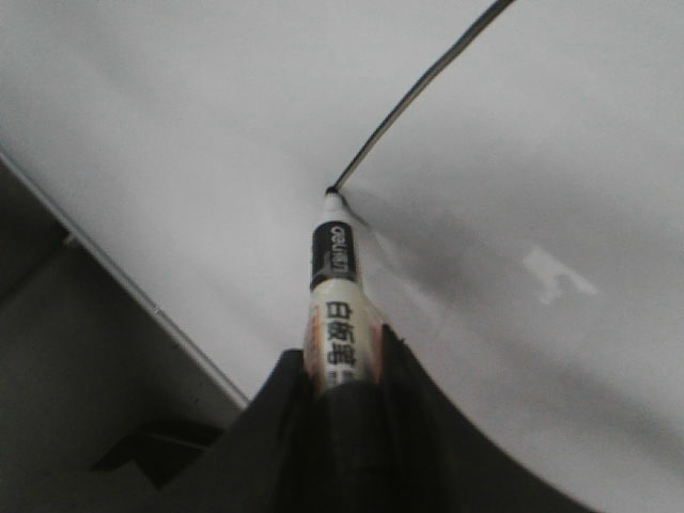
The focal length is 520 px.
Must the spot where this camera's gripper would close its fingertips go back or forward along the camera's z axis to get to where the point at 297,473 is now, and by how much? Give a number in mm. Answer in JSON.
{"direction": "back", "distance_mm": 47}

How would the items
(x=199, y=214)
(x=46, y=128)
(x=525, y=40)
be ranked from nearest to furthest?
(x=525, y=40) < (x=199, y=214) < (x=46, y=128)

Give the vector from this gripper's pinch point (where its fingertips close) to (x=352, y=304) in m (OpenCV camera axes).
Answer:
(0.000, -0.018, 0.007)

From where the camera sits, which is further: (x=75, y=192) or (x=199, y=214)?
(x=75, y=192)

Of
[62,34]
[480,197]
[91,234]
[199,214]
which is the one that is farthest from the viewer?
[91,234]

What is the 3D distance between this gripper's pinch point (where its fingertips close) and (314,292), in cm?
2.7

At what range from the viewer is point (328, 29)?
179 mm

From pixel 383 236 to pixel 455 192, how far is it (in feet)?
0.123

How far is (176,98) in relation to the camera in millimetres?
253

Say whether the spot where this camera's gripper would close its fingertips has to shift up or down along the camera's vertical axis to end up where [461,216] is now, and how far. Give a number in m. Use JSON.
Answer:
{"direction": "up", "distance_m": 0.041}

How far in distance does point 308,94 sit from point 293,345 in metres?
0.128

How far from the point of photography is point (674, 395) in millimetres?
143

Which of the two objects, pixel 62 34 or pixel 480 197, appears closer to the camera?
pixel 480 197

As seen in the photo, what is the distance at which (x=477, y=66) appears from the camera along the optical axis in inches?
5.84

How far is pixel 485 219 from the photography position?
0.163 metres

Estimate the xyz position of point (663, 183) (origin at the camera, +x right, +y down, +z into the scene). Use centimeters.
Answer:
(7.8, -1.5, 12.7)

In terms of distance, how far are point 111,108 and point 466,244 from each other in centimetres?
22.8

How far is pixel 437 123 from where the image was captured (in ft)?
0.536

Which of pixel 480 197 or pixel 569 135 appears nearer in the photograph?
pixel 569 135

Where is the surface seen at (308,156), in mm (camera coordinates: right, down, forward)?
(-12, -35, 208)

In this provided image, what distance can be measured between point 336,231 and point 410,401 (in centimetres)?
7.3

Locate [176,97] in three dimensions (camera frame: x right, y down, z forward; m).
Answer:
(-0.077, -0.070, 0.253)

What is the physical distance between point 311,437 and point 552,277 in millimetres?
100

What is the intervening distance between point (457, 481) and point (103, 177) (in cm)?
33.4

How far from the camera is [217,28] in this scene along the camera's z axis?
21.6cm

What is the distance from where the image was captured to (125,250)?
370 millimetres

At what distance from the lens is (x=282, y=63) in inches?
7.81
